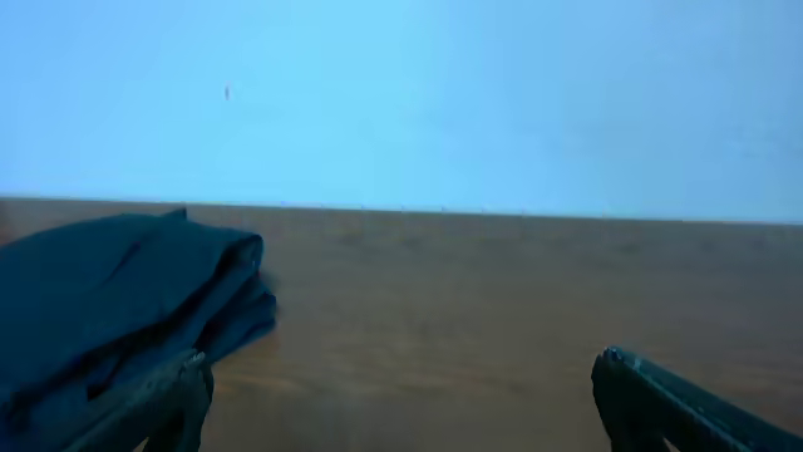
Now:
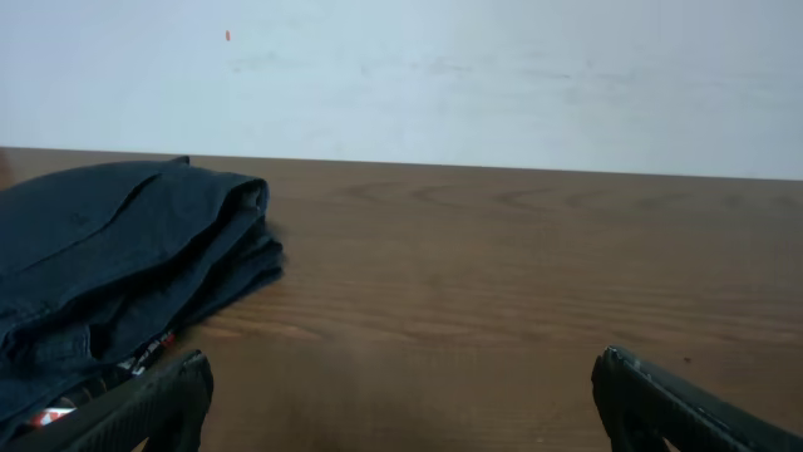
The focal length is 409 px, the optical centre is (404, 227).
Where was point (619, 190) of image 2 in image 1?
[601, 235]
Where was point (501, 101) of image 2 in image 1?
[486, 151]
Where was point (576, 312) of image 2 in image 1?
[561, 360]
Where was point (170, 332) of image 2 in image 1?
hidden
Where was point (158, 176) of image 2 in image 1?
[156, 232]
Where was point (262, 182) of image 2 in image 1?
[258, 237]
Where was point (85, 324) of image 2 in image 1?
[82, 384]
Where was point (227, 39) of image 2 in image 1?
[226, 96]
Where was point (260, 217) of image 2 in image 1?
[255, 272]
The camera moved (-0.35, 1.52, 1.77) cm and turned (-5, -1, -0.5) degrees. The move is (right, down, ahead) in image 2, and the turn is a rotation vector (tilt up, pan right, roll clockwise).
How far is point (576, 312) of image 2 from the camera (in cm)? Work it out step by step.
In image 1: (561, 360)
Lens distortion: small
Corrected for the turn = (561, 360) rotated by (5, 1, 0.5) degrees = (564, 324)
Disparity in x = 564 - 576 = -12 px
Pixels from centre = 564 - 404 = 160 px
Depth = (focal length × move right - pixels from centre × move ahead) / disparity = (409 × (-0.35) - 160 × 1.77) / (-12) = (-143.15 - 283.2) / (-12) = -426.35 / (-12) = 35.5 cm
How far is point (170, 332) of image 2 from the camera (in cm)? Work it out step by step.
In image 1: hidden, so can't triangulate
Estimated depth ≈ 29.1 cm
